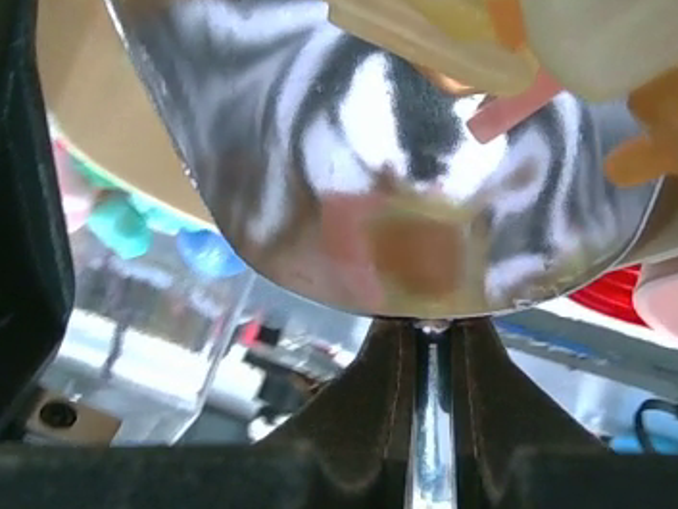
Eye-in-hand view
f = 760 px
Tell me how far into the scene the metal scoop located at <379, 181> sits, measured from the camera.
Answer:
105 mm
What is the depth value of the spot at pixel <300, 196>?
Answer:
108 mm
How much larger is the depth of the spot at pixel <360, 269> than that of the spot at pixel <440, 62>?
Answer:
23 mm
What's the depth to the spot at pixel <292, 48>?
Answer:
95 mm
